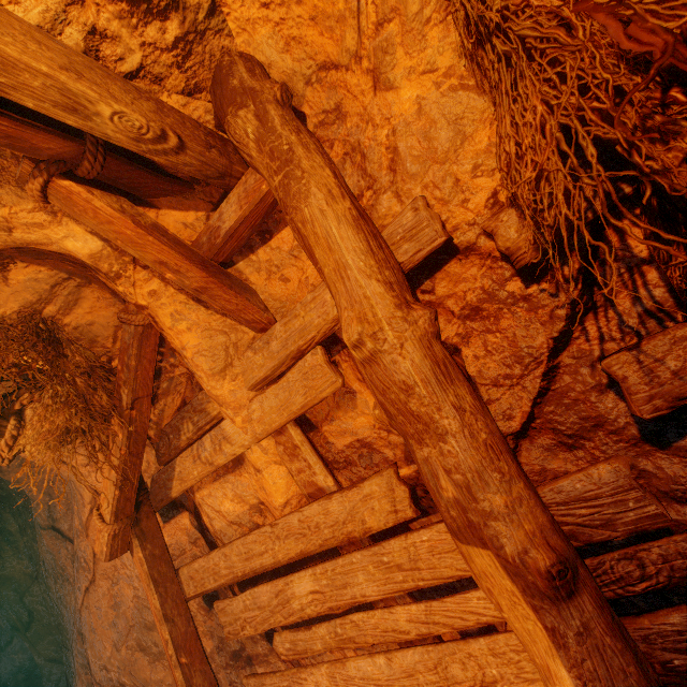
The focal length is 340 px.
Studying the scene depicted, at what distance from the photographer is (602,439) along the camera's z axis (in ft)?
4.80

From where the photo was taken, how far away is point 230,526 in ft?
8.45

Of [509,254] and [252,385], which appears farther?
[252,385]

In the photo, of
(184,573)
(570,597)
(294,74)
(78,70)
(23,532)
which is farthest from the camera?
(23,532)

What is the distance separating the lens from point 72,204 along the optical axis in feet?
5.38

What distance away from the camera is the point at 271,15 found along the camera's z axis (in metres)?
1.66

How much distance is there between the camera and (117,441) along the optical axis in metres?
2.32

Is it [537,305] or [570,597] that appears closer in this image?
[570,597]

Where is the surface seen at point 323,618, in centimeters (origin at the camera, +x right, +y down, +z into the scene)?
(-14, 190, 237)

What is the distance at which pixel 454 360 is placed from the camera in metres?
1.38

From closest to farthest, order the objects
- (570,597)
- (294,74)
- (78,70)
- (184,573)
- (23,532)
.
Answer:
(570,597) → (78,70) → (294,74) → (184,573) → (23,532)

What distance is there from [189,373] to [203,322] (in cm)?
70

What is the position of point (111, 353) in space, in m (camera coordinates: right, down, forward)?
(-1.69, 0.07, 2.50)

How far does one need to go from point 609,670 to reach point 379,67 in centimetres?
241

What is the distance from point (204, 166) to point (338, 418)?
1.57 metres

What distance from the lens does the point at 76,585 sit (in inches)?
157

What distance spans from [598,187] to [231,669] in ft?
14.1

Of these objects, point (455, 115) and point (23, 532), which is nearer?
point (455, 115)

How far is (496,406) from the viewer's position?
5.41 ft

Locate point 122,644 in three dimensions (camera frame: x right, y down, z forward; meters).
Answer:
(-2.26, 3.09, 3.52)

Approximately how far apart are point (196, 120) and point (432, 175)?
126 cm

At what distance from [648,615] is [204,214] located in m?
2.74

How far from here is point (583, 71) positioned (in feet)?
3.40
